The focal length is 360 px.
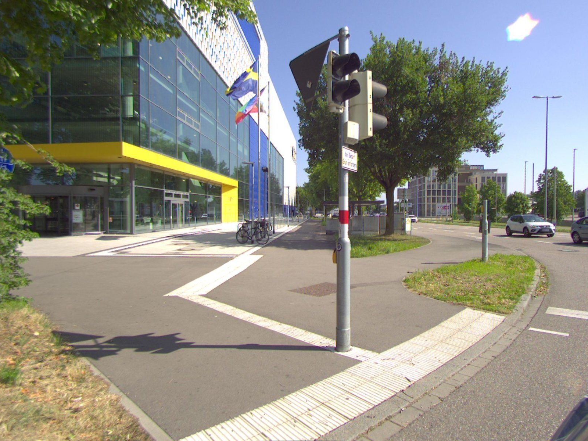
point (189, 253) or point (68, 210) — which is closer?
point (189, 253)

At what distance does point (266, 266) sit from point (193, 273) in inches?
84.9

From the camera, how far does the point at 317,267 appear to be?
1068 cm

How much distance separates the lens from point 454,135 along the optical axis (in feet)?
58.1

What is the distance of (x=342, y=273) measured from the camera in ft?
31.5

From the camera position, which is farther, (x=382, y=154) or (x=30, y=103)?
(x=382, y=154)

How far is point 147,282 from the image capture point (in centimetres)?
910

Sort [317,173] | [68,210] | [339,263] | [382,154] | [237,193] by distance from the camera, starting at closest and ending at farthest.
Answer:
[339,263] → [382,154] → [68,210] → [237,193] → [317,173]

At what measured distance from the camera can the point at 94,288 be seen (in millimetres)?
8665

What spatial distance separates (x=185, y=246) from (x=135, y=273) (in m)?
7.22

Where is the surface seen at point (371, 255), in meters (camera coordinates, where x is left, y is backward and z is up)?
(-3.03, -14.19, -1.30)

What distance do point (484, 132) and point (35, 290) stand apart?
17.3 metres

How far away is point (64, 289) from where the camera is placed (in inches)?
343

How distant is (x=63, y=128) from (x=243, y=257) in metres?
33.7

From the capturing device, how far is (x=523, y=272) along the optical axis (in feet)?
29.0

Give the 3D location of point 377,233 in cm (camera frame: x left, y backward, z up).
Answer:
(-622, -2677, -89)

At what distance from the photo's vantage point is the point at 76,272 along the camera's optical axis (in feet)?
35.6

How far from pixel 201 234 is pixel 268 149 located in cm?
707

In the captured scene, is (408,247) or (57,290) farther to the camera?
(408,247)

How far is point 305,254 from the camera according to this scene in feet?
47.9

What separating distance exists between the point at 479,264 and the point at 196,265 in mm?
8619

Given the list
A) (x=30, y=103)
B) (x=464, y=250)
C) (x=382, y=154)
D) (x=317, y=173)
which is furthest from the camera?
(x=317, y=173)

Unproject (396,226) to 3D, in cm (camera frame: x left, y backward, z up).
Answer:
(-755, -2665, -41)
